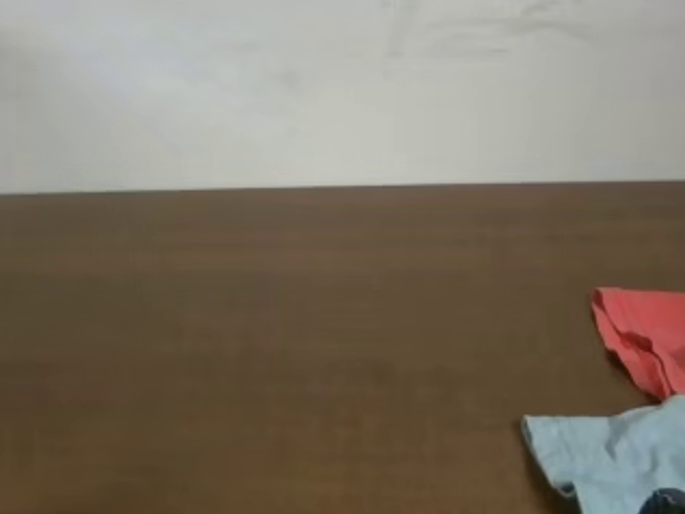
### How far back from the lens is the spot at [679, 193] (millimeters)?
587mm.

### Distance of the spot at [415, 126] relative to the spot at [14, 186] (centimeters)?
37.3cm.

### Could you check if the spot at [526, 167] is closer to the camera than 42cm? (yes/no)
No.

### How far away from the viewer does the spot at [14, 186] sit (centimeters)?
63.9cm.

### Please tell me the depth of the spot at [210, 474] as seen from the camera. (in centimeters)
33.0cm.

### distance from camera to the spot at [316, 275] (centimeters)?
49.1cm.

